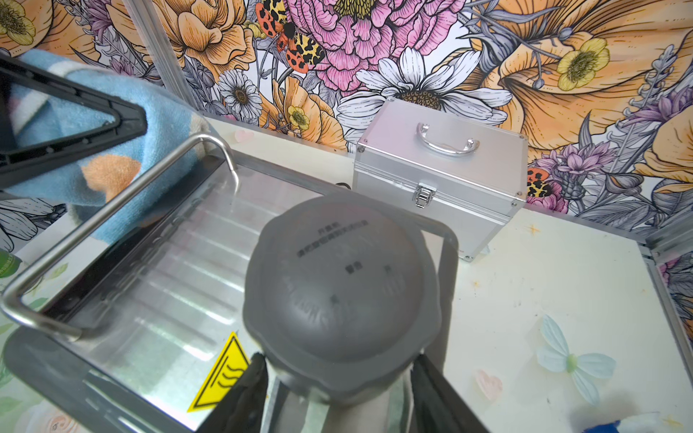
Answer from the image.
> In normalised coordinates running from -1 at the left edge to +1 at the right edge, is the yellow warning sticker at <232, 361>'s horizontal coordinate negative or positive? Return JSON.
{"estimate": "negative"}
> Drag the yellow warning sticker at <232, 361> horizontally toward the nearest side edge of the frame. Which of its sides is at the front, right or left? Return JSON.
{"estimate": "left"}
